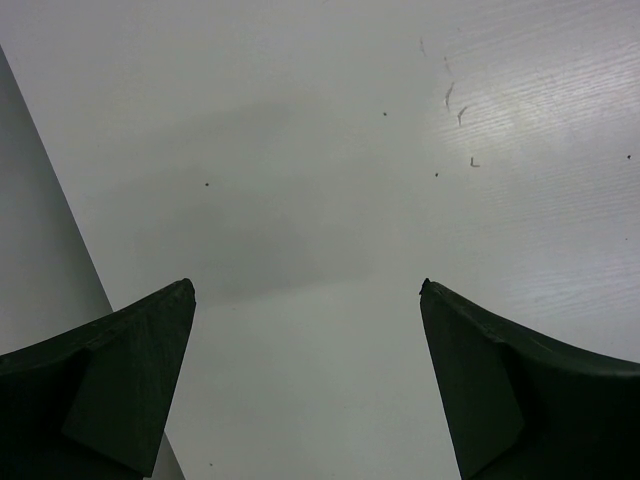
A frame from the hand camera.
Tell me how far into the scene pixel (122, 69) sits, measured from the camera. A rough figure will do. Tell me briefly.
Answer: The depth of pixel (122, 69) is 0.32 metres.
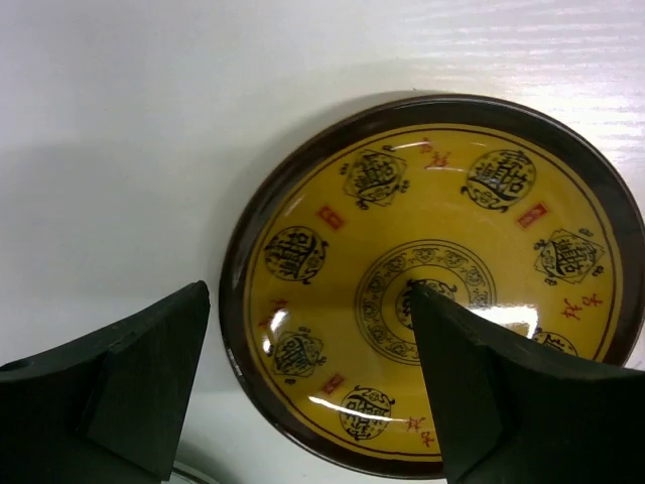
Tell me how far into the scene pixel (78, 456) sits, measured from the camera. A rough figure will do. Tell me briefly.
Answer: The depth of pixel (78, 456) is 0.07 metres.
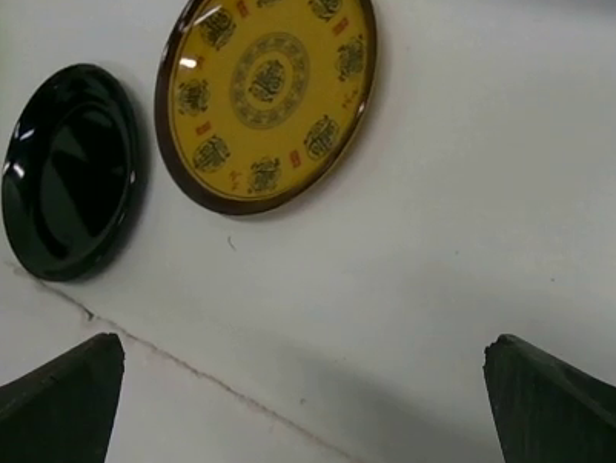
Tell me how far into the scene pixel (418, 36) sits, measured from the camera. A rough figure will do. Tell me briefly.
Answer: The depth of pixel (418, 36) is 0.29 metres.
